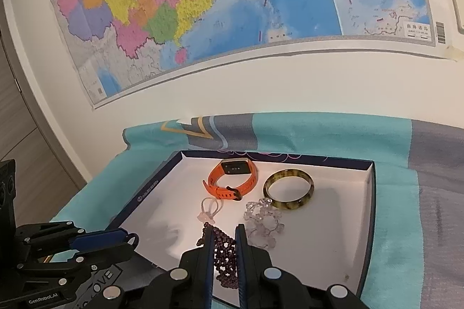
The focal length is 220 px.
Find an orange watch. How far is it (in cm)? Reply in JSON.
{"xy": [228, 165], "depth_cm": 30.2}
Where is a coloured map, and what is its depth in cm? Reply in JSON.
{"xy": [142, 8], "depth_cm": 30.0}
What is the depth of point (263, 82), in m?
0.311
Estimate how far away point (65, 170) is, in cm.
116.8
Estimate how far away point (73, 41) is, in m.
0.460
